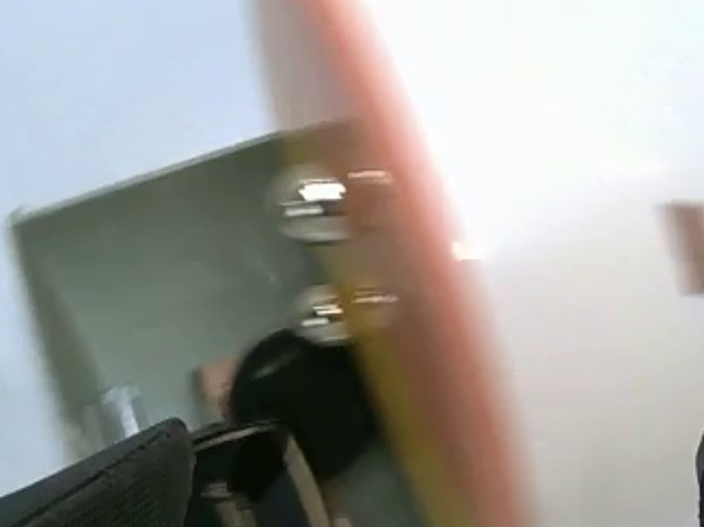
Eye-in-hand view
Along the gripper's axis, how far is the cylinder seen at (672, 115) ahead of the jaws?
Around 0.087 m to go.
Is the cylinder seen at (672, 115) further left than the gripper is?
no
